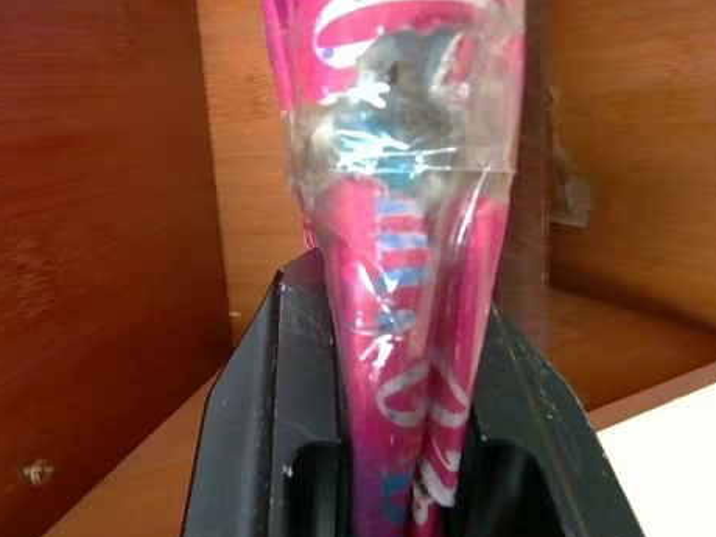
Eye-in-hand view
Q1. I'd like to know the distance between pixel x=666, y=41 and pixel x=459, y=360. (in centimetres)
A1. roughly 27cm

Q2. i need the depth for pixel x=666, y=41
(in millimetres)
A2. It's 272mm away.

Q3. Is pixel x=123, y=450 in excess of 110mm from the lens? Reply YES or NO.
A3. YES

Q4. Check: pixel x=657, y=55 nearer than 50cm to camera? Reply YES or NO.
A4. YES

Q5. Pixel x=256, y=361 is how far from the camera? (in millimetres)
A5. 70mm.

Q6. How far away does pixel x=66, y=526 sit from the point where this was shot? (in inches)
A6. Roughly 8in.

